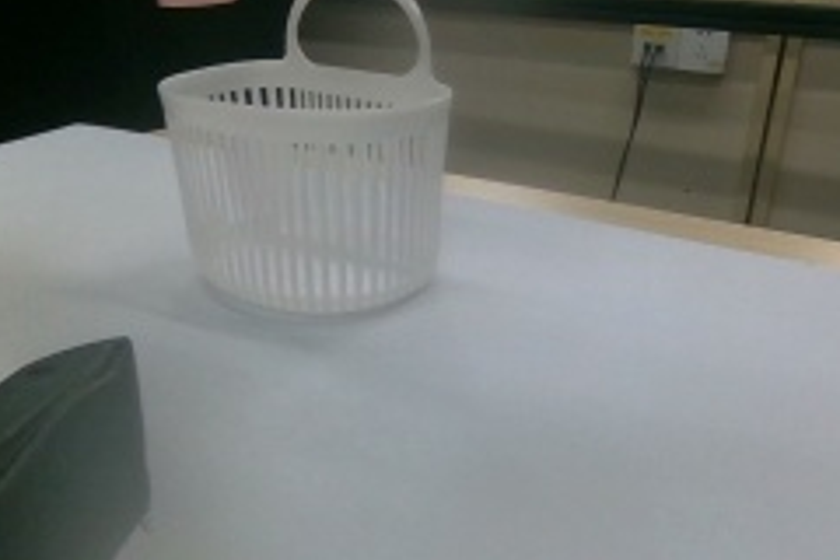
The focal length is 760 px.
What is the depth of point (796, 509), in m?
0.234
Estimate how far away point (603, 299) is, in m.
0.364
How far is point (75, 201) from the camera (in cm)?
48.9
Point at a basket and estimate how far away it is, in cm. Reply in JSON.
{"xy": [306, 190], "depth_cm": 31.3}
